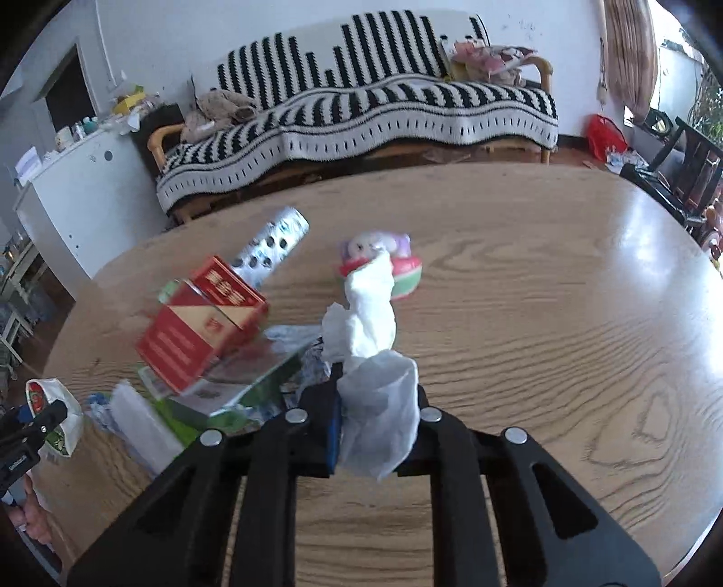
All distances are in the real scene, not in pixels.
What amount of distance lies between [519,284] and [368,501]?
0.637ft

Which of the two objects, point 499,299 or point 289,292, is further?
point 289,292

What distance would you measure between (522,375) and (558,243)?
0.515 ft

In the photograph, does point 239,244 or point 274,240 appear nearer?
point 274,240

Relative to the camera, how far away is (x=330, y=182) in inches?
15.09

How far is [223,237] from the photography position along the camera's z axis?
13.52 inches

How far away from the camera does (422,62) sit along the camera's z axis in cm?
99.1

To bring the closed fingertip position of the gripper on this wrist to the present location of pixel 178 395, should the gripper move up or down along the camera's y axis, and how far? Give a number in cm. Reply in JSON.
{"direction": "down", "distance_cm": 2.1}

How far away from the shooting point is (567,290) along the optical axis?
0.621ft

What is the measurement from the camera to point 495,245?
238 mm

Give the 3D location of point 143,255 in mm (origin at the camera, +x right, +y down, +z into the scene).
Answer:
(-405, -74, 387)

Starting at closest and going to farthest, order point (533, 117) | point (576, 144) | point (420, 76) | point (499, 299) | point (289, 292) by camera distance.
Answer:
point (499, 299)
point (289, 292)
point (533, 117)
point (420, 76)
point (576, 144)

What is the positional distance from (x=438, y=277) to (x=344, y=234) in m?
0.115

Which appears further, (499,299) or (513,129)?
(513,129)

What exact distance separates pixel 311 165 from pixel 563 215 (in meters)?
0.842

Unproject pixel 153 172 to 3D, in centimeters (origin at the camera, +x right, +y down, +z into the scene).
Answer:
(-132.3, -77.7, 124.1)

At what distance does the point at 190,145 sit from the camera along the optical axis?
0.894 meters

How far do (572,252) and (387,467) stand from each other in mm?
264

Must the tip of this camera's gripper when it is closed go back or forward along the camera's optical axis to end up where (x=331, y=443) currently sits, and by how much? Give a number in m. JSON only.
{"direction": "back", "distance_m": 0.059}

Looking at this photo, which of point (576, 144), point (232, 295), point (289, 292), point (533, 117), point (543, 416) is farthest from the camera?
point (576, 144)

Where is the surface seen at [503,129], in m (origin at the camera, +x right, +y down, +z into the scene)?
(0.511, -0.606, 0.783)

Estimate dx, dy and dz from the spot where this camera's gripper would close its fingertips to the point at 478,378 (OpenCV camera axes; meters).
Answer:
(0.073, 0.016, 0.033)

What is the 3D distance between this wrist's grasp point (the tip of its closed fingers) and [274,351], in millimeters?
61

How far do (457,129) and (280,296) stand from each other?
2.882 ft

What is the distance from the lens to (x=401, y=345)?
0.189 metres

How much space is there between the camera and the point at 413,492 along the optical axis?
0.404ft

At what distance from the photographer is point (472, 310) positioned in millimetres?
197
